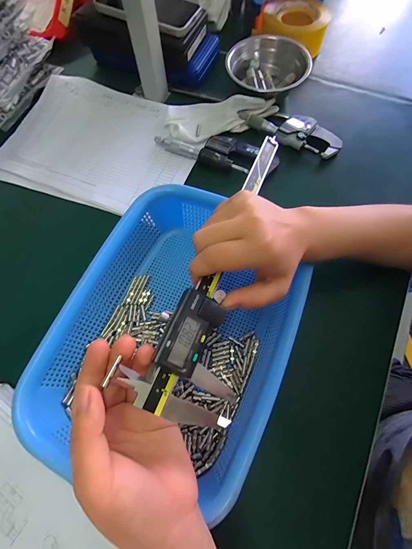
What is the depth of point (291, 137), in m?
0.40
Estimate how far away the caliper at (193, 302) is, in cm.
22.9
